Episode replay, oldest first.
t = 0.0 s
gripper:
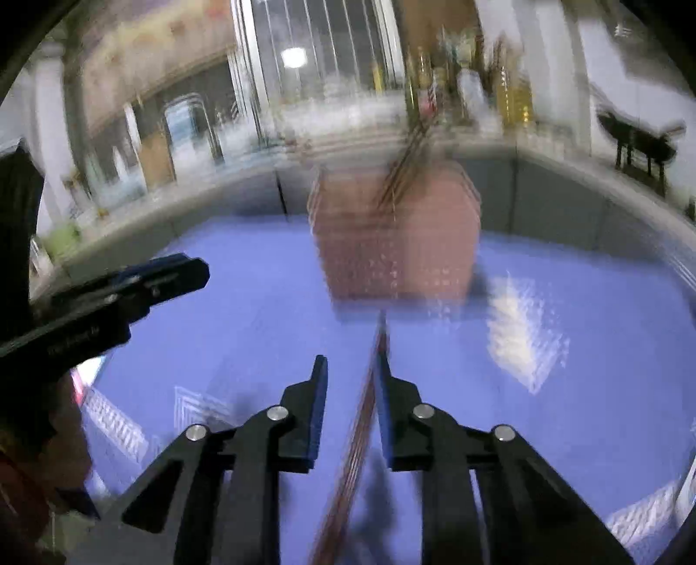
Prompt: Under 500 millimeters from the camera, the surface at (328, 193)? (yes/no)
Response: yes

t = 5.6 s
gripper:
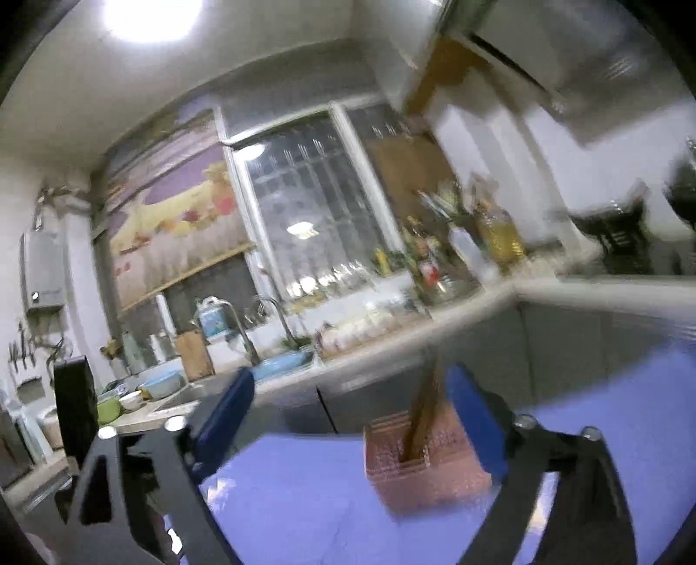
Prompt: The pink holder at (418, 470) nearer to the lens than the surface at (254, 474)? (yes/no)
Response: yes

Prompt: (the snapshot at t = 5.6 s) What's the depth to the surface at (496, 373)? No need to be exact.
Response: Approximately 831 millimeters.

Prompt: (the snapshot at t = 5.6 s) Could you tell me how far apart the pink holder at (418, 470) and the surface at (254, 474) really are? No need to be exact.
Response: It comes to 427 millimeters.

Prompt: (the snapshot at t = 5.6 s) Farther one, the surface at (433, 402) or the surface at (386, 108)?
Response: It would be the surface at (386, 108).

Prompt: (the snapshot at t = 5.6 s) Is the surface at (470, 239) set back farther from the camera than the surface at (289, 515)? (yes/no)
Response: yes

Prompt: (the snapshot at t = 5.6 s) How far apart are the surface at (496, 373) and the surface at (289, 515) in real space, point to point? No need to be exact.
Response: 802 millimeters

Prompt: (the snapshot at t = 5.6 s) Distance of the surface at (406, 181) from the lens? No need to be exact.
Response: That's 1395 millimeters.

